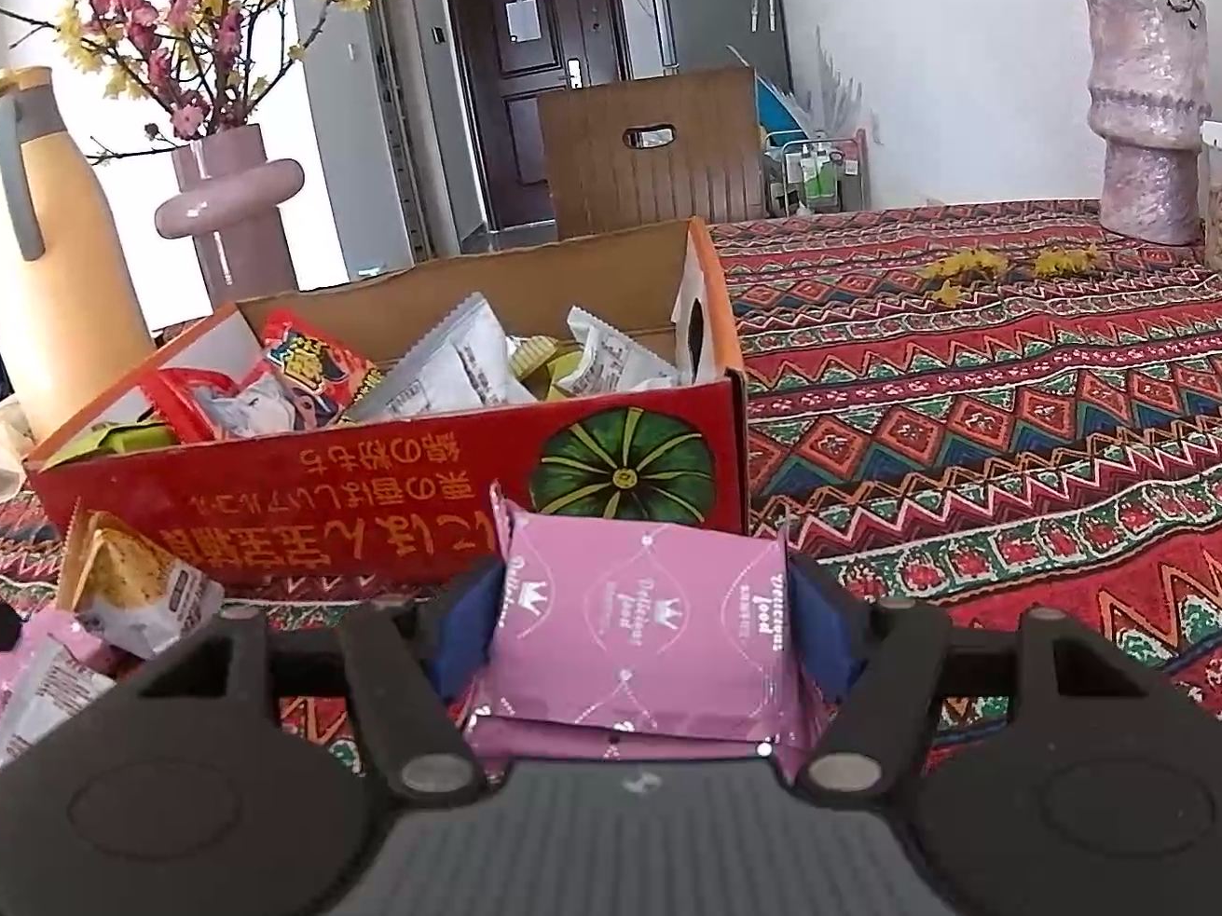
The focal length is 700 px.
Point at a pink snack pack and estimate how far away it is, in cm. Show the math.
Position in the image: (624, 627)
Edges: (501, 611), (790, 651)
Apparent size = sqrt((790 - 501)^2 + (651 - 611)^2) = 292 px
Physical size ≈ 4.9 cm
Depth = focal length * physical size / apparent size = 700 * 4.9 / 292 = 11.7 cm
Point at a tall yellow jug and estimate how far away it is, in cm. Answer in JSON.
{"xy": [80, 349], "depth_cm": 39.7}
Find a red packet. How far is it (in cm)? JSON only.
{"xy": [318, 370], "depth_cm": 34.0}
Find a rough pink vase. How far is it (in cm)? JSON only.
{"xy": [1146, 84], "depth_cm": 43.7}
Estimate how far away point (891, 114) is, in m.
1.62
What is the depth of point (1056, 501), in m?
0.23
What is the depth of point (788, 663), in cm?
10.8
